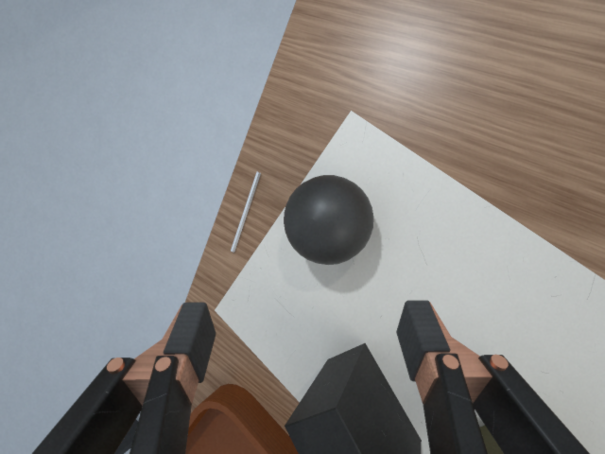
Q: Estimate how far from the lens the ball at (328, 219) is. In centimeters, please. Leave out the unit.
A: 18.6
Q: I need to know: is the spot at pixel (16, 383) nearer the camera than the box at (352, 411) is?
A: no
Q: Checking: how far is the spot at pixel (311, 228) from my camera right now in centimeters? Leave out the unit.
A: 18.9
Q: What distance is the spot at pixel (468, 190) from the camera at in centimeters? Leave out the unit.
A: 21.2
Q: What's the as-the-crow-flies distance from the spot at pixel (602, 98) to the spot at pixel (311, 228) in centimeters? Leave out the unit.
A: 19.8
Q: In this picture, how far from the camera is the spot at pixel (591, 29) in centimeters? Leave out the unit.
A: 18.2
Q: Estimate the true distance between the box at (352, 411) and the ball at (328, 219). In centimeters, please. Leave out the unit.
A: 11.7
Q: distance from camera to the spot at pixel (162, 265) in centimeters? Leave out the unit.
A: 130.1
